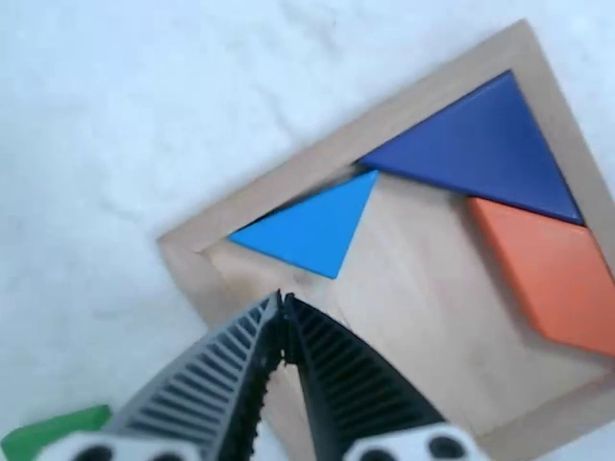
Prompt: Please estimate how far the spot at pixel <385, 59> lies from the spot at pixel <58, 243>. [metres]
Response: 0.117 m.

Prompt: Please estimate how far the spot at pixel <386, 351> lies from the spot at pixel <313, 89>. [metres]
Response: 0.086 m.

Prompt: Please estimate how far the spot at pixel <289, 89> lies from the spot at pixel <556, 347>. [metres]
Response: 0.117 m.

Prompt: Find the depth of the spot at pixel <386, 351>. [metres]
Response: 0.142 m.

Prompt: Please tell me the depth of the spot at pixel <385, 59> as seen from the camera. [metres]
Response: 0.128 m.

